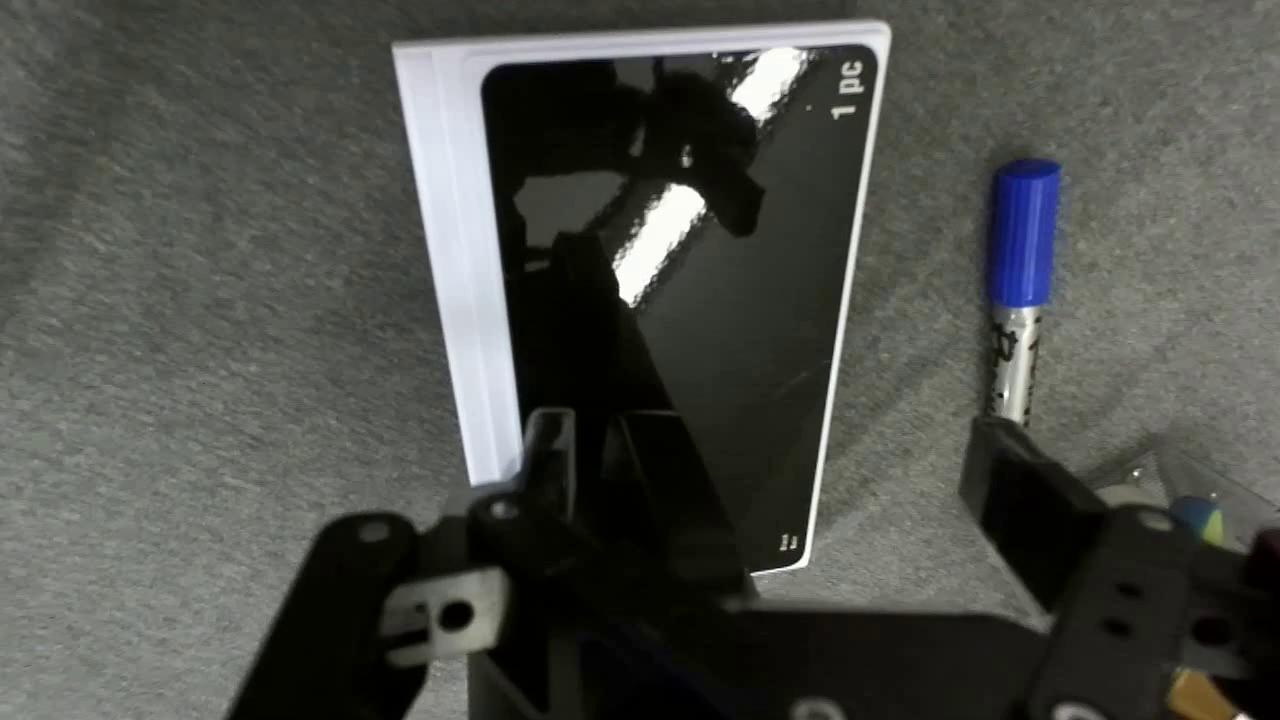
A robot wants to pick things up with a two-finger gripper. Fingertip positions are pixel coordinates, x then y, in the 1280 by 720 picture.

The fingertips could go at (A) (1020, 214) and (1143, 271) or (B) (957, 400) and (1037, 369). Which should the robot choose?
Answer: B

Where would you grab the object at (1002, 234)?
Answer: [[941, 303], [1067, 271]]

